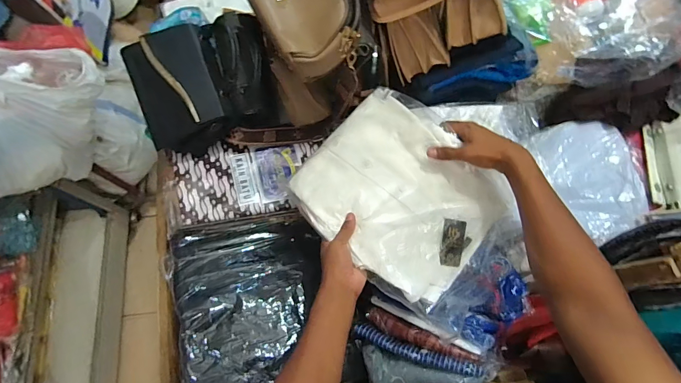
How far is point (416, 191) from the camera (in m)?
0.575
